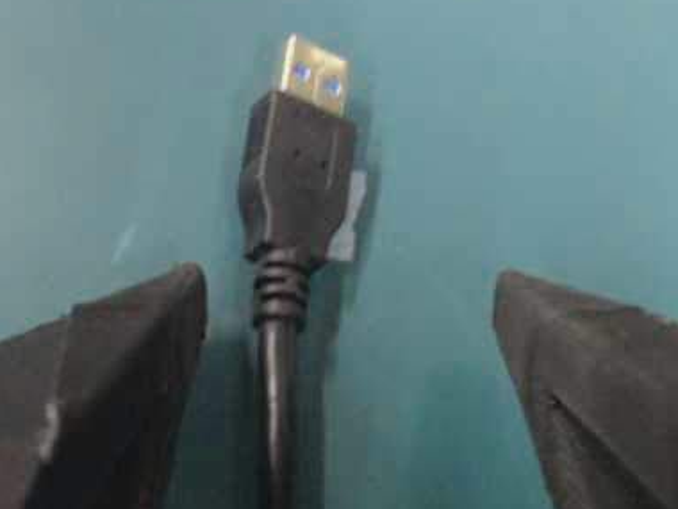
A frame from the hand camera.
| depth at the spot at (459,490) (centimeters) | 15.5 |
| closer: the spot at (639,247) or the spot at (268,133) | spot at (268,133) |
| closer one (the spot at (131,163), the spot at (548,41)) | spot at (131,163) |
| the spot at (298,320) camera range (centimeters) | 16.9 |
| straight-line distance the spot at (639,247) to the spot at (95,229) (centimeters) | 8.4 |
